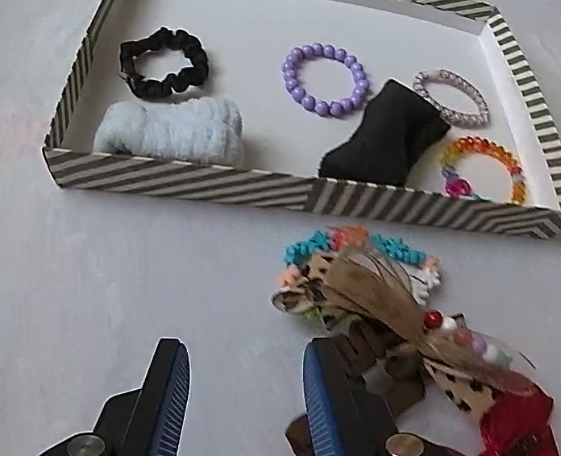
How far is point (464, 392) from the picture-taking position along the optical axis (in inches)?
8.54

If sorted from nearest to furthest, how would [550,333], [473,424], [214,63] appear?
[473,424], [550,333], [214,63]

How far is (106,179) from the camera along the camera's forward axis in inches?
10.32

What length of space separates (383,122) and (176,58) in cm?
15.5

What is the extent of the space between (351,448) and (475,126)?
32.6 cm

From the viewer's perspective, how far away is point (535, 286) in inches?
11.43

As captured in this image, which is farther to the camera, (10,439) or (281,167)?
(281,167)

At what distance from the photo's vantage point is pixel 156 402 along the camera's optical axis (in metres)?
0.090

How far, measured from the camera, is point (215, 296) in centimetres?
25.3

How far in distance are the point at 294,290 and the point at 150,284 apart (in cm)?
7.5

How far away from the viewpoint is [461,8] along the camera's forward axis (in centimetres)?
40.0

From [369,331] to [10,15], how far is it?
36.9 centimetres

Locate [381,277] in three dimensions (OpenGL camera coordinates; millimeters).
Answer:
(43, -21, -206)

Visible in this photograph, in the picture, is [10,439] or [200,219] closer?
[10,439]

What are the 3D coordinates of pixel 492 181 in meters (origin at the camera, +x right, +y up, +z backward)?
(0.150, 0.032, -0.327)

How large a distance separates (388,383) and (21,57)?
332 millimetres

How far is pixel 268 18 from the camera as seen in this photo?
14.79 inches

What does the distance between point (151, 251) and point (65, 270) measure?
0.048 metres

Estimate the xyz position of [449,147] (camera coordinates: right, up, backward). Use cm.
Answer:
(11.9, 5.6, -33.1)

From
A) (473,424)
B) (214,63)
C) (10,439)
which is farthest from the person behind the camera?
(214,63)

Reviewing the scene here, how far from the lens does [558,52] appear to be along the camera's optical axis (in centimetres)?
44.6

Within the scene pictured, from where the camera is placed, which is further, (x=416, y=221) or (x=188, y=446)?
(x=416, y=221)

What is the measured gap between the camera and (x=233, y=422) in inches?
8.71
